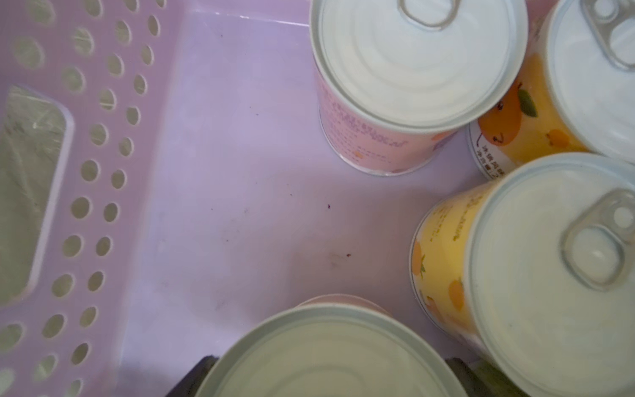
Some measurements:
Q: Please give distance of the spot at (624, 216) from the spot at (494, 266). Give it in millimeters.
A: 45 mm.
Q: How far from the camera would you say the spot at (624, 216) is? Give it in millimeters.
A: 89 mm.
Q: What's the z-distance of the spot at (526, 277) from the camera? Give it in millimeters.
A: 89 mm.
Q: Which sits in front relative to the camera, the spot at (595, 366) or the spot at (126, 243)?
A: The spot at (595, 366).
